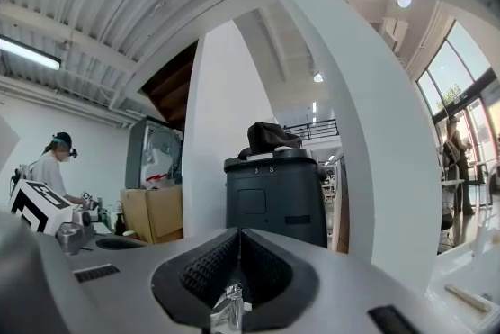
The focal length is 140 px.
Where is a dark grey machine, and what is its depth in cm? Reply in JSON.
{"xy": [273, 193], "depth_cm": 62.9}
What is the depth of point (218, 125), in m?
1.07
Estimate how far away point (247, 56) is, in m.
2.18
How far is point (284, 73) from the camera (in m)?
5.10
